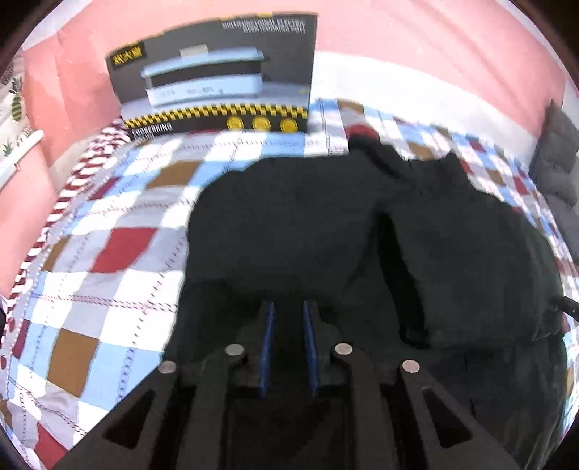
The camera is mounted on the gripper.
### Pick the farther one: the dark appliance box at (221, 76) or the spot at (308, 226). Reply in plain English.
That's the dark appliance box at (221, 76).

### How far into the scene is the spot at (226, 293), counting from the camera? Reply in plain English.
About 15.6 centimeters from the camera.

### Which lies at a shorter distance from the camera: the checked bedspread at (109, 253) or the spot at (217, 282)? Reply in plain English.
Looks like the spot at (217, 282).

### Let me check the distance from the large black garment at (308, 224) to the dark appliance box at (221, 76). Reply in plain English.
My estimate is 33.8 centimeters.

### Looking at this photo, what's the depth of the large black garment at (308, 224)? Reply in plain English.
Maybe 18.5 centimeters.

